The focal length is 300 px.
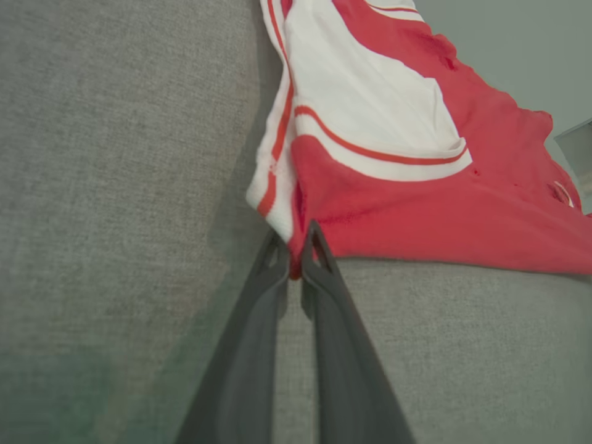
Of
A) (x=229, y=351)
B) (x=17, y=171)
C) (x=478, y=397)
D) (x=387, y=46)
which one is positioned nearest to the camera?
(x=229, y=351)

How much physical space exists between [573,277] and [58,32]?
429 mm

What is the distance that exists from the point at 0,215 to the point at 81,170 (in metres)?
0.025

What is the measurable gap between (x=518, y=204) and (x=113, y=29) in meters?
0.285

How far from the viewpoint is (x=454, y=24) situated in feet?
2.120

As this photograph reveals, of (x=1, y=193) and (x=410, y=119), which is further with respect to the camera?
(x=410, y=119)

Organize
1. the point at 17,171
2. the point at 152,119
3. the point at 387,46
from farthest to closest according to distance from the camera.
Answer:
the point at 387,46, the point at 152,119, the point at 17,171

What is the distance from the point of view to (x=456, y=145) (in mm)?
208

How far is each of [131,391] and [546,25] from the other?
37.99 inches

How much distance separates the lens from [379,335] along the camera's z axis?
13.8 cm

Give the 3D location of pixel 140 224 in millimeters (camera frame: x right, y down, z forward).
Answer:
(-51, 1, 98)

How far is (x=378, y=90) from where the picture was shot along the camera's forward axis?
180 mm

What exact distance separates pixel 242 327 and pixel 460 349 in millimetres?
150

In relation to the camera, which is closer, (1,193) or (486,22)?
(1,193)

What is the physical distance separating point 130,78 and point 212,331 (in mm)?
99

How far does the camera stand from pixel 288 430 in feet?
0.350

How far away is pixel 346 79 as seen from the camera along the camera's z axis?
0.169 meters

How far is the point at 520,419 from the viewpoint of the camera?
18.5 cm

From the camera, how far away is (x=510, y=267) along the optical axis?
221mm

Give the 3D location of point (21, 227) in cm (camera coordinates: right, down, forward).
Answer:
(-7.8, 0.2, 8.1)

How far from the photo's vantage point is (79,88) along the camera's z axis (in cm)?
9.9

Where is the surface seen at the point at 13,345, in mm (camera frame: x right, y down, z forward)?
(-73, 32, 74)

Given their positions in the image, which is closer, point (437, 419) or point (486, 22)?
point (437, 419)
